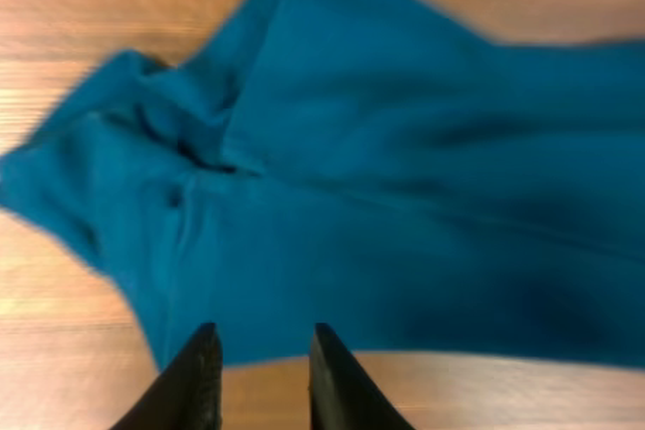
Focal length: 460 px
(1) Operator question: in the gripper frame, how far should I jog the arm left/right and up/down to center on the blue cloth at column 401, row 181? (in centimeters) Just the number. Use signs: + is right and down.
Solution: [7.8, 4.5]
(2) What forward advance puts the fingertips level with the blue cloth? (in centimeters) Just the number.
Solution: 17.1
